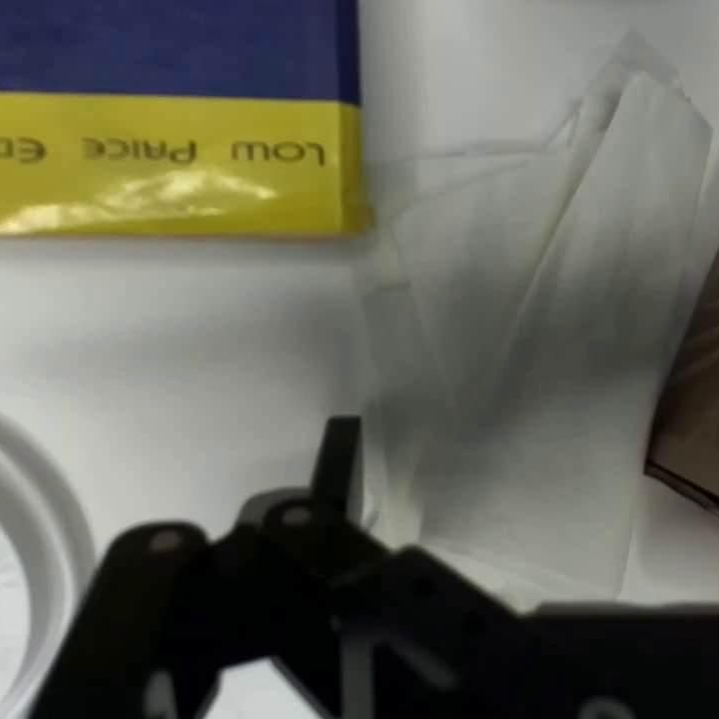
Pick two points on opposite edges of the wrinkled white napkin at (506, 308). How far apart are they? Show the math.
True span ≈ 8.0 cm
Opposite edges: (358, 283), (669, 336)
Span in pixels = sqrt((669 - 358)^2 + (336 - 283)^2) = 315 px
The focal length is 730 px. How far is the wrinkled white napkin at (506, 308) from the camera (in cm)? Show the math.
Distance from the camera = focal length * true span / span in pixels = 730 * 8.0 / 315 = 18.5 cm
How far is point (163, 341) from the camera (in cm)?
17.3
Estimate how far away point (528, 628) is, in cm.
8.4
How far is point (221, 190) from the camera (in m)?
0.129
